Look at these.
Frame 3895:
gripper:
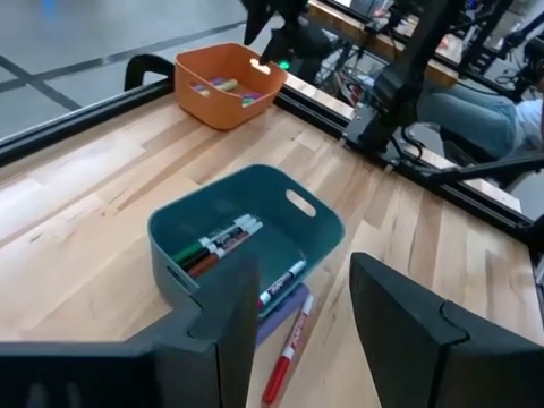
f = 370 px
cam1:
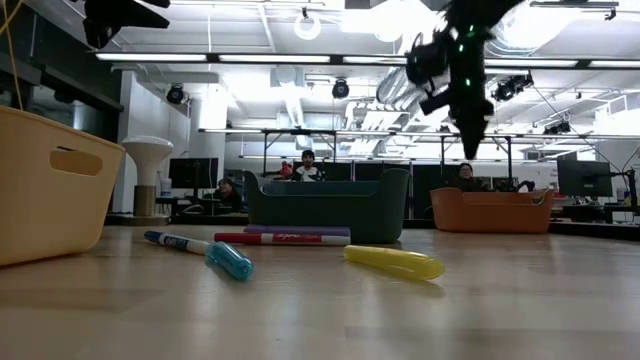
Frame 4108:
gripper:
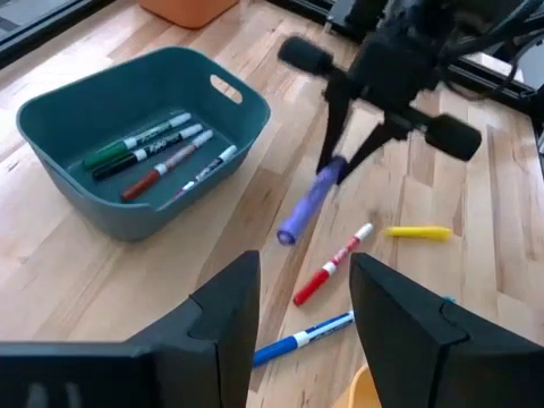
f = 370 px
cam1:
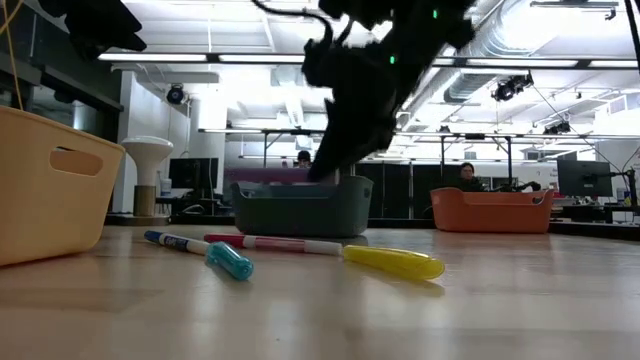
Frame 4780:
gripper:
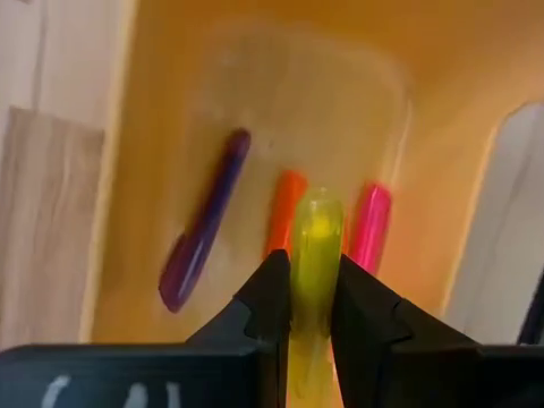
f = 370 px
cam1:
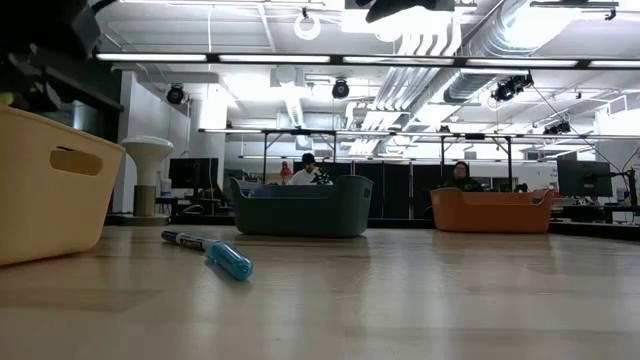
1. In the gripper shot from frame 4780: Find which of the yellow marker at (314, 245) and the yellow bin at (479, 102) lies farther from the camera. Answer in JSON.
{"result": "yellow bin"}
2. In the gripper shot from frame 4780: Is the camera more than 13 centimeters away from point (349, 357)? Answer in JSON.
{"result": false}
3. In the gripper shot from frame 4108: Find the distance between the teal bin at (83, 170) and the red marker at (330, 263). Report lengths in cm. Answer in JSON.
{"result_cm": 26.6}
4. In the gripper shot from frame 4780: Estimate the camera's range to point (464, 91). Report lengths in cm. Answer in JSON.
{"result_cm": 15.7}
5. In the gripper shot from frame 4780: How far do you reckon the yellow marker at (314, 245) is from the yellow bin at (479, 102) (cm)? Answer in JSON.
{"result_cm": 11.7}
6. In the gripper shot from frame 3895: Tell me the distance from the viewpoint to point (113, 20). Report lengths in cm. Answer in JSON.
{"result_cm": 291.2}
